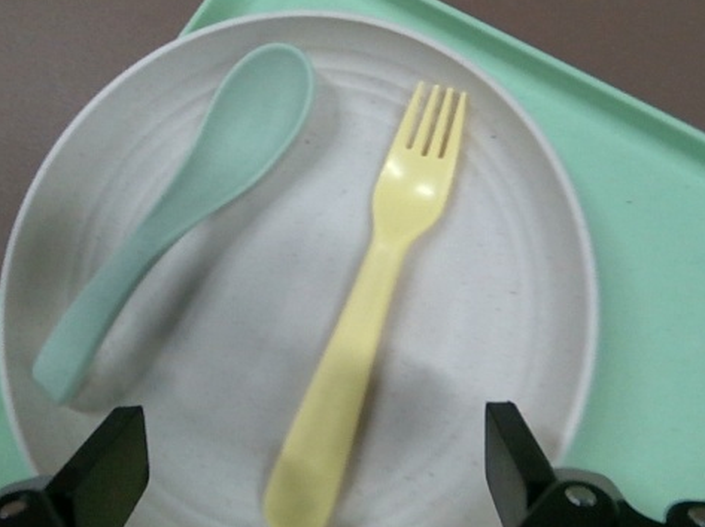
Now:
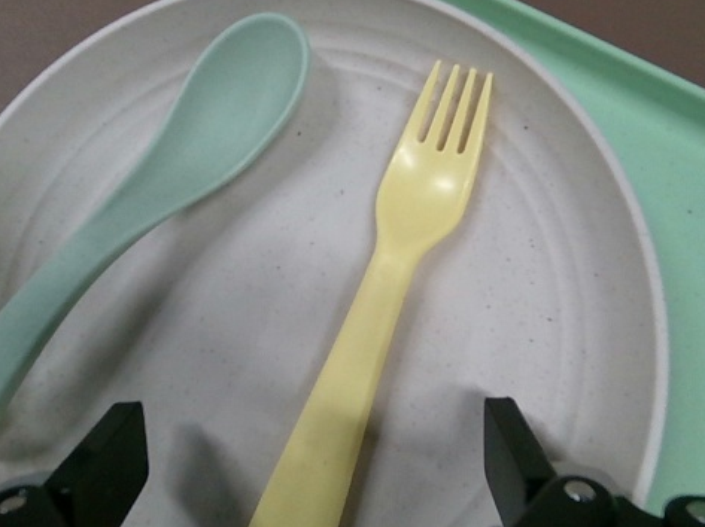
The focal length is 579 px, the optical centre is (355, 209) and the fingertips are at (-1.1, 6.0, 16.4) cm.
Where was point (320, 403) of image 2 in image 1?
[331, 363]
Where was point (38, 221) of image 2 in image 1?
[94, 220]
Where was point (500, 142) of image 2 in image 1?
[473, 148]
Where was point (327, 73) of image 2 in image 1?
[329, 90]
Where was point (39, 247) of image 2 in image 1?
[97, 242]
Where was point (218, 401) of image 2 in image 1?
[250, 362]
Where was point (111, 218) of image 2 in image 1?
[158, 220]
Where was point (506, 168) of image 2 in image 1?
[478, 170]
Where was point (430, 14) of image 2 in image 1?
[413, 44]
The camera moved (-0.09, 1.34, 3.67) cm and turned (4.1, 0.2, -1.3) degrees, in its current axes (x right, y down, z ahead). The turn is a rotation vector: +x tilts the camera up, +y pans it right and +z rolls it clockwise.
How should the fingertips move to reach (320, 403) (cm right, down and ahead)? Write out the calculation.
Match in image 1: (331, 363)
Lens distortion: small
Without the rotation = (331, 363) rotated by (-4.1, -0.2, 1.3) degrees = (324, 408)
Parallax in y = 408 - 403 = 5 px, too small to triangulate
Depth ≈ 15.4 cm
Right of the camera = (x - centre x) · depth / focal length = (320 - 355) · 15.4 / 579 = -0.9 cm
Down from the camera = (y - centre y) · depth / focal length = (403 - 209) · 15.4 / 579 = 5.2 cm
Offset = (right, down, depth) - fingertips = (-0.9, 5.2, 15.4) - (-1.1, 6.0, 16.4) = (0.2, -0.8, -1.0) cm
Between the fingers? yes
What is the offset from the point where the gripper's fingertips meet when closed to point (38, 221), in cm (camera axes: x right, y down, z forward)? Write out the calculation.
Match in image 1: (94, 220)
Lens distortion: small
Without the rotation = (94, 220) rotated by (-4.1, -0.2, 1.3) degrees = (90, 256)
Parallax in x = 90 - 38 = 52 px
Pixels from centre = 90 - 355 = -265 px
Depth = (focal length · move right - pixels from centre · move ahead) / parallax = (579 · (-0.09) - (-265) · 3.67) / 52 = (-52.11 - (-972.55)) / 52 = 920.44 / 52 = 17.7 cm
Right of the camera = (x - centre x) · depth / focal length = (38 - 355) · 17.7 / 579 = -9.7 cm
Down from the camera = (y - centre y) · depth / focal length = (221 - 209) · 17.7 / 579 = 0.4 cm
Offset = (right, down, depth) - fingertips = (-9.7, 0.4, 17.7) - (-1.1, 6.0, 16.4) = (-8.6, -5.6, 1.3) cm
Between the fingers? no
